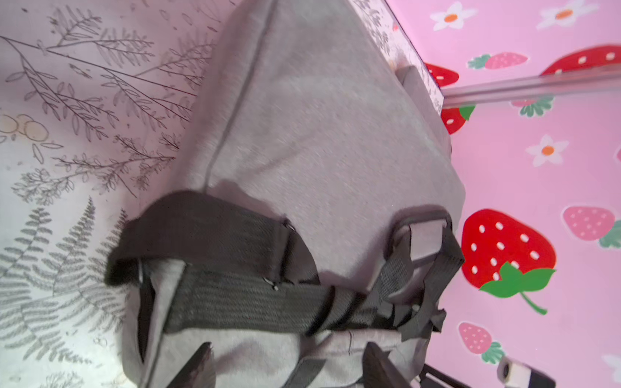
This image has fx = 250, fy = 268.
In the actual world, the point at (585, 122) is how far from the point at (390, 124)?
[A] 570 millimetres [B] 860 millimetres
[A] 570 millimetres
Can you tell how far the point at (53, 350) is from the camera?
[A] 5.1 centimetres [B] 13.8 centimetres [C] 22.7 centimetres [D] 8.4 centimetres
[B] 13.8 centimetres
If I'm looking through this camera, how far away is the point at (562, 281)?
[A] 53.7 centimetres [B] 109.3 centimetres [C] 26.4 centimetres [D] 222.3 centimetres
[A] 53.7 centimetres
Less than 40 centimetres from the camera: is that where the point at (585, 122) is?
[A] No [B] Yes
[A] No
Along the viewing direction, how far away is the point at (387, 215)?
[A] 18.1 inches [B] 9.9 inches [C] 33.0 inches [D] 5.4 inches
[B] 9.9 inches
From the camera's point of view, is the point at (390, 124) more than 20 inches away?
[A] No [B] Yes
[A] No
